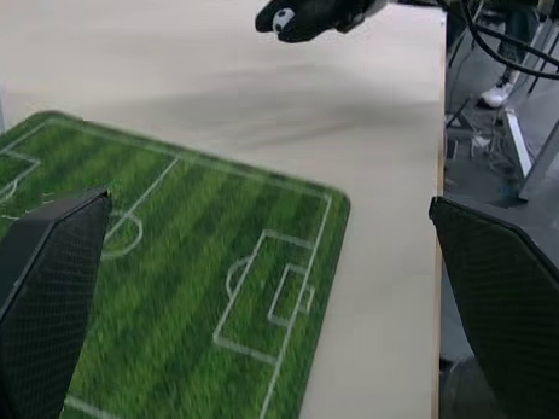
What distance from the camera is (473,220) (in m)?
0.088

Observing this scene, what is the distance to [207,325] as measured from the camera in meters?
0.212

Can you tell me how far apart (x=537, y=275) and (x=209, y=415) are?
0.465 feet

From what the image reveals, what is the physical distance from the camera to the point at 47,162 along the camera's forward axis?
290mm

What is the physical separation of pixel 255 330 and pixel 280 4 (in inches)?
12.92

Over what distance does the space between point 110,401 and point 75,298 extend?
11.6 centimetres

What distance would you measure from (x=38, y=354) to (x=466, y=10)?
43.6 centimetres

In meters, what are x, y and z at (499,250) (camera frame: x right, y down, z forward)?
(0.035, 0.007, 0.081)

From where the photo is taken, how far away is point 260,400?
7.42 inches

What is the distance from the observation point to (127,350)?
0.195 meters

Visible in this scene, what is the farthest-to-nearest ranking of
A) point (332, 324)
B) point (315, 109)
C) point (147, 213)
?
point (315, 109)
point (147, 213)
point (332, 324)

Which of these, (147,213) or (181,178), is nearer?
(147,213)

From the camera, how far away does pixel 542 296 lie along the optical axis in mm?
71

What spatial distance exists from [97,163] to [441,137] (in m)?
0.272

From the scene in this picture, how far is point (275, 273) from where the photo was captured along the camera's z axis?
0.245 meters

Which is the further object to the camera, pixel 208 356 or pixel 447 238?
pixel 208 356

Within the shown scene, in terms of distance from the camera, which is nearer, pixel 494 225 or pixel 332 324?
pixel 494 225

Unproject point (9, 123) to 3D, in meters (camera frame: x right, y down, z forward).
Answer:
(-0.196, -0.062, 0.323)

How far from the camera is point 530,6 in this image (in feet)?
1.263

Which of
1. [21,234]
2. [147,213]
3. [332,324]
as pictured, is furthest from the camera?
[147,213]

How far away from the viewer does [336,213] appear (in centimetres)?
29.6

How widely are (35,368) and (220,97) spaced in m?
0.359

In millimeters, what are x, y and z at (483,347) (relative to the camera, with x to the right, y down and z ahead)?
(36, 24, 88)
